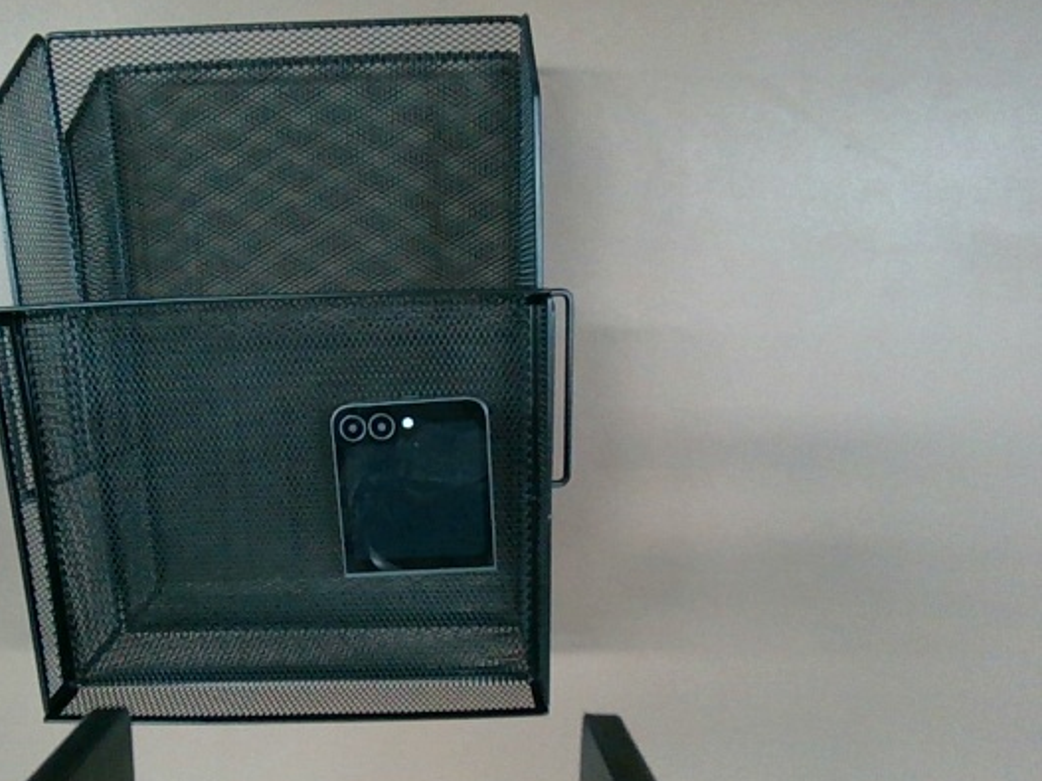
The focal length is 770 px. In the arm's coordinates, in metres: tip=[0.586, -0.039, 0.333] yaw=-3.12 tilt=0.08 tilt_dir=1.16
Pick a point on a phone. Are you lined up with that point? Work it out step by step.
Phone: pixel (412, 459)
Going straight down, the gripper lands at: (400, 504)
Gap right in the image: about 0.005 m
Gap up in the image: about 0.021 m
Image right, in the arm's axes = (cos(yaw), sin(yaw)) = (cos(-3.12), sin(-3.12)) = (-1.000, -0.022)
Image up, in the arm's axes = (-sin(yaw), cos(yaw)) = (0.022, -1.000)
Move = gap right * image right + gap up * image up = 0.005 * (-1.000, -0.022) + 0.021 * (0.022, -1.000) = (-0.005, -0.021) m
Target = tip + move = (0.586, -0.039) + (-0.005, -0.021) = (0.581, -0.060) m
Length of the move = sqrt((-0.005)^2 + (-0.021)^2) = 0.022 m
Lined up (within 0.02 m)? 0.022 >= 0.02, so no
